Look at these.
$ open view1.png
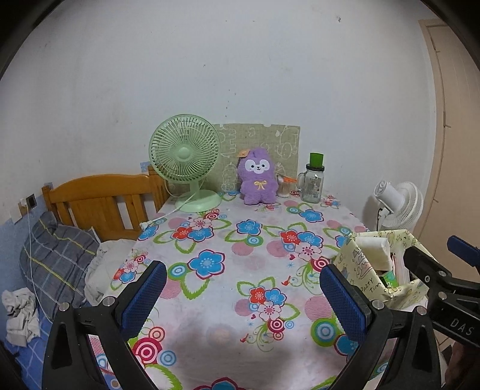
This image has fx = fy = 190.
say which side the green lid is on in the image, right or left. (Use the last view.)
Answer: right
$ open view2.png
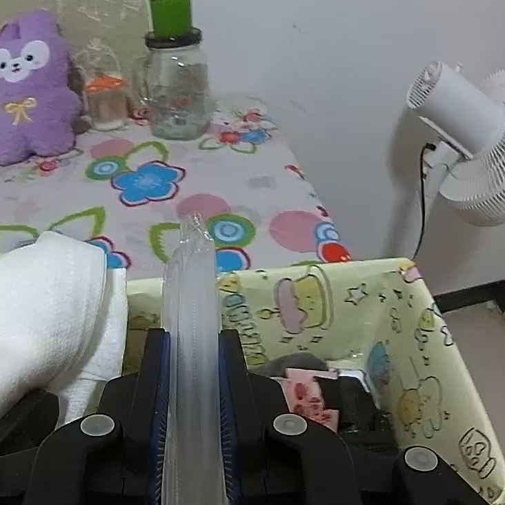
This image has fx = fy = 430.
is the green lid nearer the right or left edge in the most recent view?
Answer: left
